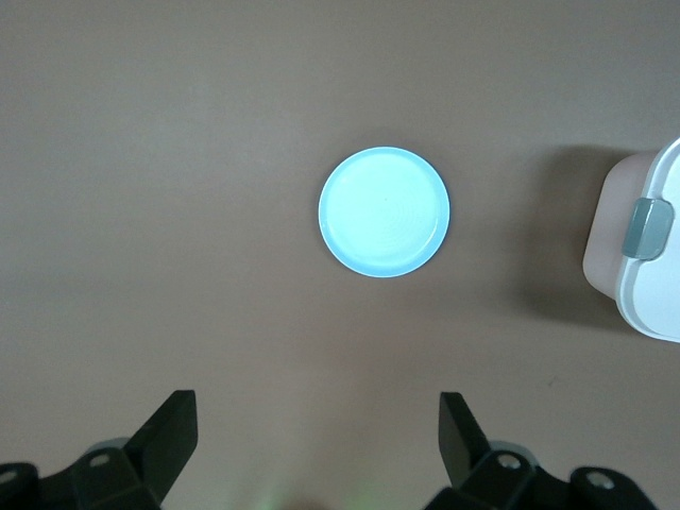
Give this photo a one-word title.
Tabletop
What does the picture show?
A round light blue plate sits on a plain greyish surface, with a lidded container partly in view at the right and two black gripper fingers at the bottom.
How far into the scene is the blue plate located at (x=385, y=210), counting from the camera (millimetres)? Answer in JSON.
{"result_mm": 596}
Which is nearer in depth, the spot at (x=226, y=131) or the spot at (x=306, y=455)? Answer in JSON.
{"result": "spot at (x=226, y=131)"}
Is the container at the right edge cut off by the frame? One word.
Yes
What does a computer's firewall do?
Blocks unwanted network traffic
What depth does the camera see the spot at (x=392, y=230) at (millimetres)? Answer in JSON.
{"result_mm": 601}
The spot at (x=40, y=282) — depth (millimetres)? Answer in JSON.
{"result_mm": 656}
